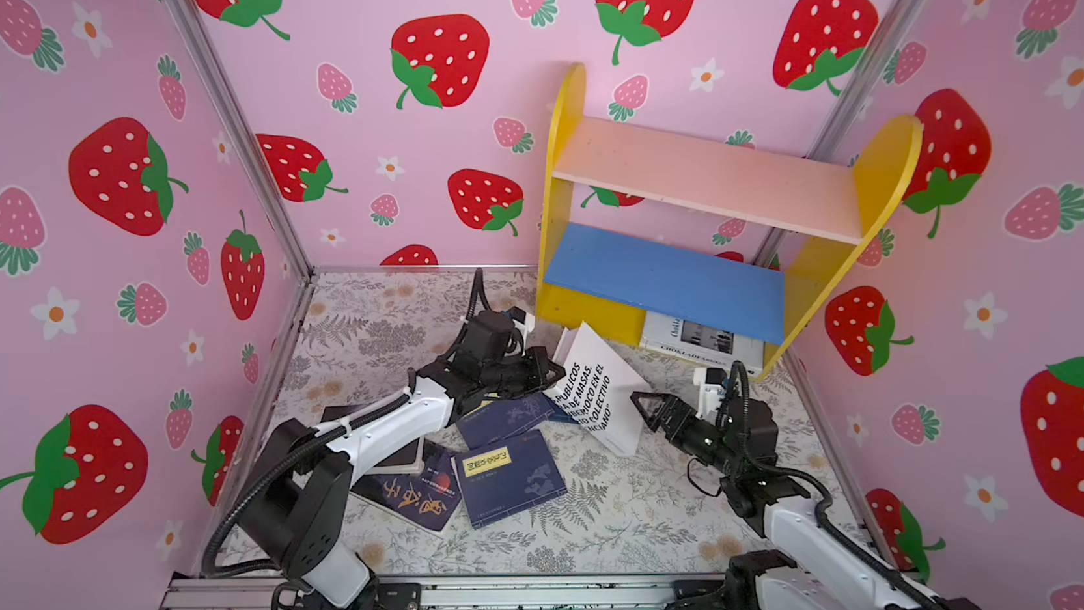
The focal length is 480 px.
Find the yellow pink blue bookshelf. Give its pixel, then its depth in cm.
(601, 278), 103.8 cm
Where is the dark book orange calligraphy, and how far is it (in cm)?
(433, 496), 85.7 cm
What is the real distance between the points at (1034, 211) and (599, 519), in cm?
75.0
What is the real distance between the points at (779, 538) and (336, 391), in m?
0.827
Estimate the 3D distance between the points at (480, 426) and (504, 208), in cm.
52.2
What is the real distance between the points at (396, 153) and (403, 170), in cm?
4.2
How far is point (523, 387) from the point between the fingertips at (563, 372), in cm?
10.9
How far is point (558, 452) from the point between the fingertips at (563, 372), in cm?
19.2
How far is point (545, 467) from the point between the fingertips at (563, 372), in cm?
20.0
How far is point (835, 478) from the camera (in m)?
0.896
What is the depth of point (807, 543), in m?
0.545
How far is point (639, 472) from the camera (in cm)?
90.1
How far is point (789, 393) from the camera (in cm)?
101.2
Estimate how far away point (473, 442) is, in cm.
93.0
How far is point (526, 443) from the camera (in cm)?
92.6
